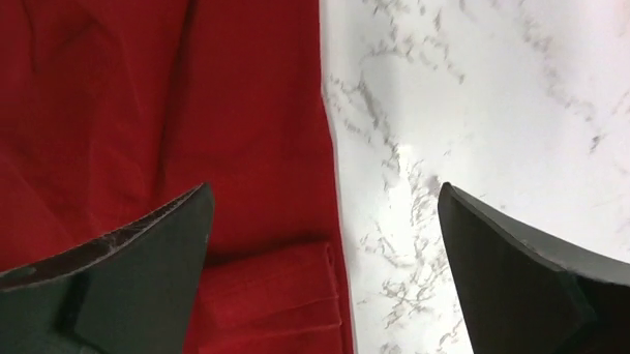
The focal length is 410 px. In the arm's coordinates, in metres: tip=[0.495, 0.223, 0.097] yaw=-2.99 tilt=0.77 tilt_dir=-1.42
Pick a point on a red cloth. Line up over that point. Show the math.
Red cloth: pixel (159, 19)
Spot straight below the gripper: (325, 164)
Error right in the image ≈ -0.081 m
Error up in the image ≈ 0.075 m
Image right, in the arm's axes = (cos(yaw), sin(yaw)) = (cos(-2.99), sin(-2.99)) = (-0.989, -0.151)
Image up, in the arm's axes = (-sin(yaw), cos(yaw)) = (0.151, -0.989)
Move = error right × image right + error up × image up = -0.081 × (-0.989, -0.151) + 0.075 × (0.151, -0.989) = (0.091, -0.062) m
New position = tip + move = (0.495, 0.223) + (0.091, -0.062) = (0.586, 0.161) m
Length of the move = √(0.091² + (-0.062)²) = 0.110 m
Already lined up (within 0.02 m)? 0.110 ≥ 0.02, so no
